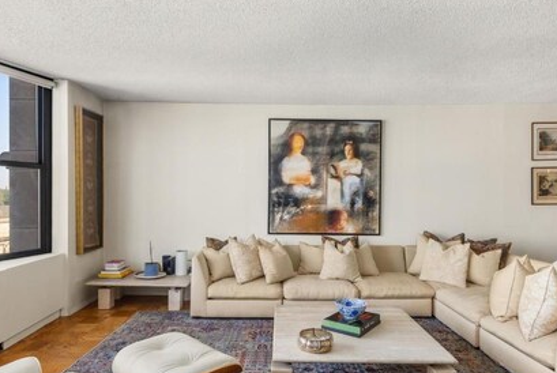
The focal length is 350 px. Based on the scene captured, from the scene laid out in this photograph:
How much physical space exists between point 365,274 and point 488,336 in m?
1.53

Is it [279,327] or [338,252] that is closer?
[279,327]

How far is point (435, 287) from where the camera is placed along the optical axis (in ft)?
12.4

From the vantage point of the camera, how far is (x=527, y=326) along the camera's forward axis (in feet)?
7.86

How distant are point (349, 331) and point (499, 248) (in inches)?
99.0

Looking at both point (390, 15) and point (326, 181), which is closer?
point (390, 15)

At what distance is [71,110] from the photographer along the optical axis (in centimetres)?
400

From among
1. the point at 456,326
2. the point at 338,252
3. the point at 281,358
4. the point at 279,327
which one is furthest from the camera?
the point at 338,252

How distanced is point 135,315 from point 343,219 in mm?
2727

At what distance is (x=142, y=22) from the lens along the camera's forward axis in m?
2.55

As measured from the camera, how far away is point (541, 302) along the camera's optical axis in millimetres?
2363

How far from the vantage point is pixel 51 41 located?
2922mm

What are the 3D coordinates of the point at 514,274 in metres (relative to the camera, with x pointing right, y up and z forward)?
(1.90, -0.71, 2.77)

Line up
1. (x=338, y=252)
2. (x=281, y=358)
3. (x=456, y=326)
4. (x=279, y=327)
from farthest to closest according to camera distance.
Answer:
(x=338, y=252) > (x=456, y=326) > (x=279, y=327) > (x=281, y=358)

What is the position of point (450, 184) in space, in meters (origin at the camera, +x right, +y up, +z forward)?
(2.30, 0.02, 4.67)

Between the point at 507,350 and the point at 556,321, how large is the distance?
0.41 metres

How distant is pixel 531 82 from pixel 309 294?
322cm

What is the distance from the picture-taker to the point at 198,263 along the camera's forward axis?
3843 millimetres

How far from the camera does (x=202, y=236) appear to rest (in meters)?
4.71

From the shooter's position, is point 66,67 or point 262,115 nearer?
point 66,67

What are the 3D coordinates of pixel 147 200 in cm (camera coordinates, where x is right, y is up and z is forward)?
(-171, -20, 471)

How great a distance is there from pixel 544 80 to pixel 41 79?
5.18m

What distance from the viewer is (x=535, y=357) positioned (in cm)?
229
